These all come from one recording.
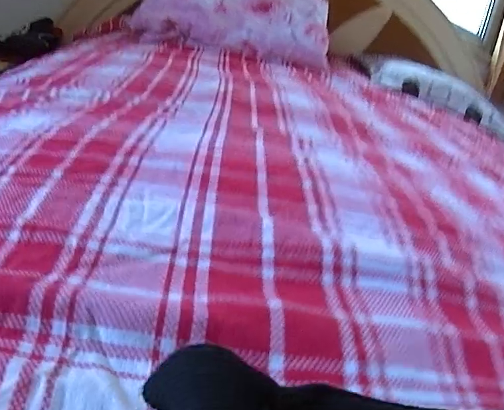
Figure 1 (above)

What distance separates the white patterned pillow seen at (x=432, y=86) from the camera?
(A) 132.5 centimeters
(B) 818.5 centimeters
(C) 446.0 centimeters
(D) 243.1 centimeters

(A)

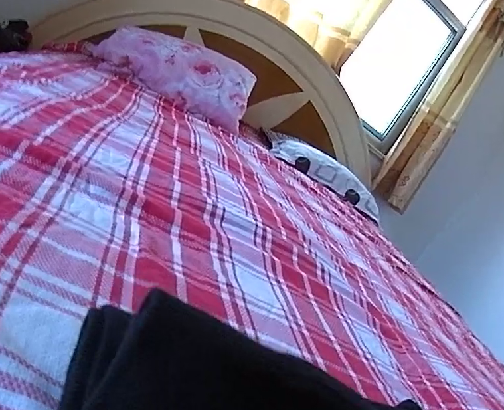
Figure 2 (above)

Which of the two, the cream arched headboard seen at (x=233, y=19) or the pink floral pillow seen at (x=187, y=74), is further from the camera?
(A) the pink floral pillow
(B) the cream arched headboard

(B)

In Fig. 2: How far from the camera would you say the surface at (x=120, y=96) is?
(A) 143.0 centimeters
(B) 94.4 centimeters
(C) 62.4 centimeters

(B)

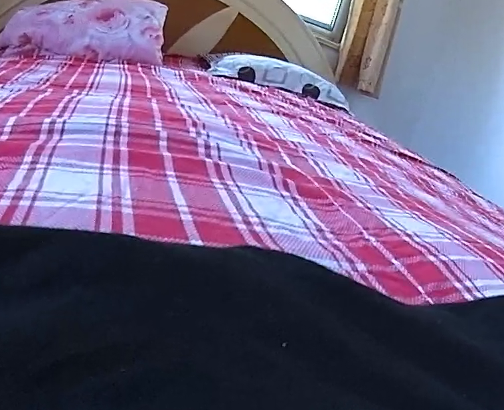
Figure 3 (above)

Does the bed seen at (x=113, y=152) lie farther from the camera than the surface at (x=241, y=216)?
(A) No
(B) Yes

(B)

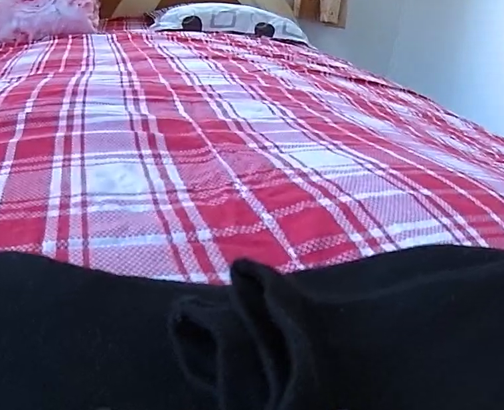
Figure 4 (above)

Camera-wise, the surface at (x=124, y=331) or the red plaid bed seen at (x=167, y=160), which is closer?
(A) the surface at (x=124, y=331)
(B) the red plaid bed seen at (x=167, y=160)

(A)

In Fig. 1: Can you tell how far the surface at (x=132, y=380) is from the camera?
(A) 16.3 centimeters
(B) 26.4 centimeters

(A)

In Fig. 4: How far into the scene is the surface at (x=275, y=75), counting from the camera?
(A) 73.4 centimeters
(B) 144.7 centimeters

(A)

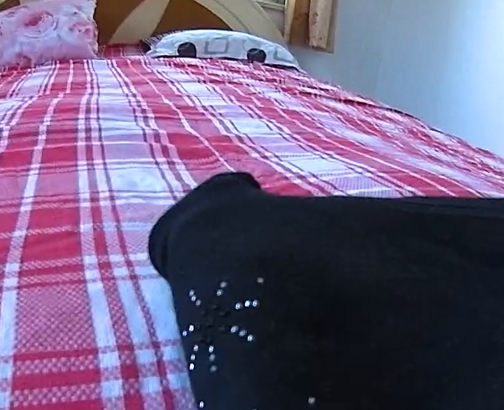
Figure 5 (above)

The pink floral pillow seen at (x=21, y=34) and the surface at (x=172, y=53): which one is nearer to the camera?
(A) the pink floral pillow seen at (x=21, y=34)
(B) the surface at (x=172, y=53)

(A)

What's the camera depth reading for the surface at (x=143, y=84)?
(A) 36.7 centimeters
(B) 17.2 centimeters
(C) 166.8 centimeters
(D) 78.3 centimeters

(D)

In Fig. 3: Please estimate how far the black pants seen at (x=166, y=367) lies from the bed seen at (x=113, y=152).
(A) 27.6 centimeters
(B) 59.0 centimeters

(A)

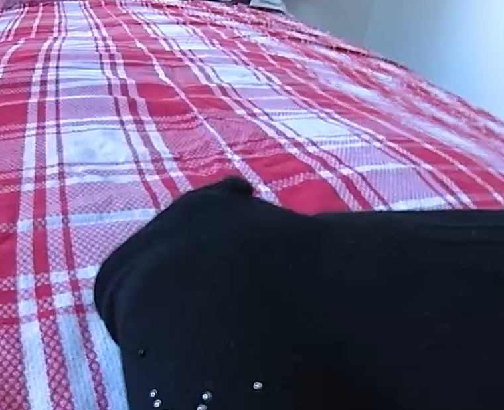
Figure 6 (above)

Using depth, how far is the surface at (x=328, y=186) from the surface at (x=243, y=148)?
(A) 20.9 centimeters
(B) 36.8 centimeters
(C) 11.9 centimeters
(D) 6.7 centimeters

(D)

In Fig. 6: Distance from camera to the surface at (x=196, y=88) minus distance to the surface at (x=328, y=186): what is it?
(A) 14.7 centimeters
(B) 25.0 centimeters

(A)

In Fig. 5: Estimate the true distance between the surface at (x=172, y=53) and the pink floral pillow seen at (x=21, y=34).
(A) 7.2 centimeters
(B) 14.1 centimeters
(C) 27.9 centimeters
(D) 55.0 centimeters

(D)

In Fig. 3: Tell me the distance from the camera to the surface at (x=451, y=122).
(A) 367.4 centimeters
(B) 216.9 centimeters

(B)

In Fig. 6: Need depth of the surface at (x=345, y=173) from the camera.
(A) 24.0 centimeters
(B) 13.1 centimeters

(A)

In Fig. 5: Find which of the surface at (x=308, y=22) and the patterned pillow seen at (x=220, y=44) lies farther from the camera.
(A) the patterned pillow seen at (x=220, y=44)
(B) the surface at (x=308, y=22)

(B)

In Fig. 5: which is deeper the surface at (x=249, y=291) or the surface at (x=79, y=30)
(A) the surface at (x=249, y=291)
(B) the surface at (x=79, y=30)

(B)

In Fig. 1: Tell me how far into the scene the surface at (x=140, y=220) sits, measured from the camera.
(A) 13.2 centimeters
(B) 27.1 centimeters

(B)

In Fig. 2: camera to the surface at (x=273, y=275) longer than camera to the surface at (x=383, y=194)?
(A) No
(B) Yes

(A)

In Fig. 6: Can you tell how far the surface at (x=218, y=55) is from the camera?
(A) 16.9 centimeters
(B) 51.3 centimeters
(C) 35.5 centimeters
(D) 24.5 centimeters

(B)

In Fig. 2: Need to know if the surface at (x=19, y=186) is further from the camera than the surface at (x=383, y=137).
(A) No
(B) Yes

(A)

